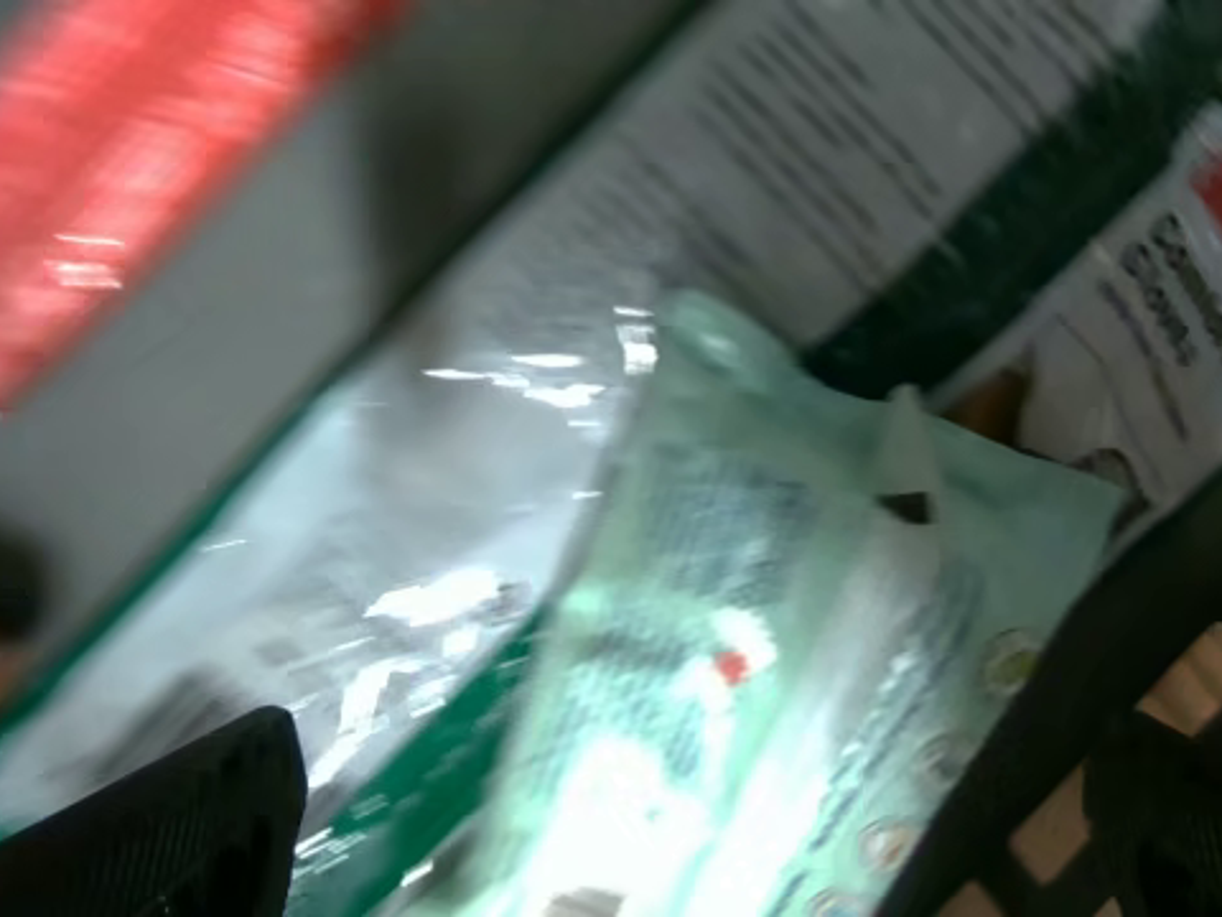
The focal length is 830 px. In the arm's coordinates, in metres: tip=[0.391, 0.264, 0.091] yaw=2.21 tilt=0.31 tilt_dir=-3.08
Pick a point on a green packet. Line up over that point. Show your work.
Green packet: at (838, 559)
Going straight down, the gripper lands at: (644, 593)
Error right in the image ≈ 0.033 m
Error up in the image ≈ 0.007 m
Image right, in the arm's axes = (cos(yaw), sin(yaw)) = (cos(2.21), sin(2.21)) = (-0.597, 0.803)
Image up, in the arm's axes = (-sin(yaw), cos(yaw)) = (-0.803, -0.597)
Move = error right * image right + error up * image up = 0.033 * (-0.597, 0.803) + 0.007 * (-0.803, -0.597) = (-0.025, 0.022) m
Target = tip + move = (0.391, 0.264) + (-0.025, 0.022) = (0.366, 0.286) m
Length of the move = sqrt((-0.025)^2 + 0.022^2) = 0.033 m
Lined up before the move (within 0.02 m)? 0.033 >= 0.02, so no
